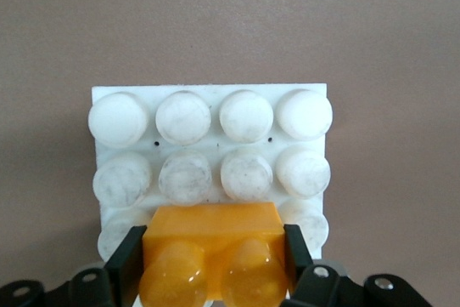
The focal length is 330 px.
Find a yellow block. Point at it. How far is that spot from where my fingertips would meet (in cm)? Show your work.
Where the fingertips would meet: pixel (216, 239), depth ≈ 16.4 cm
Yellow block: pixel (206, 252), depth ≈ 13.8 cm
Ahead = object depth − fingertip depth = 13.8 − 16.4 = -2.6 cm
Right of the fingertips ≈ -0.2 cm
Down from the fingertips ≈ -0.5 cm
Total distance = √(ahead² + right² + down²) = √((-2.6)² + (-0.2)² + (-0.5)²) = 2.7 cm
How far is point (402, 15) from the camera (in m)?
0.188
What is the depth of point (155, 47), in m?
0.175
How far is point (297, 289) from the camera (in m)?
0.100
